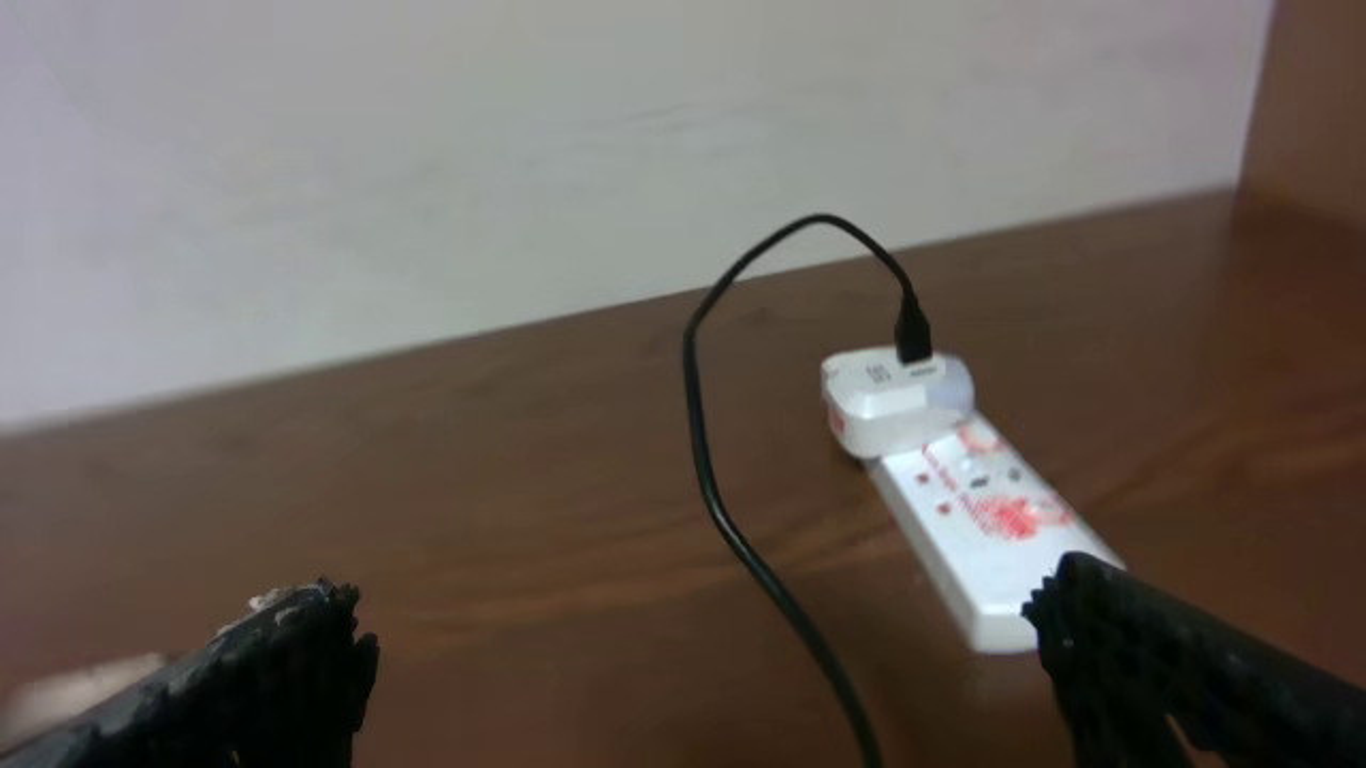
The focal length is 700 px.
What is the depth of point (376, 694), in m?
0.295
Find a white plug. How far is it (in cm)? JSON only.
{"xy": [899, 404], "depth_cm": 32.9}
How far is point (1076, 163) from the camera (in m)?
0.602
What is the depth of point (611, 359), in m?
0.520
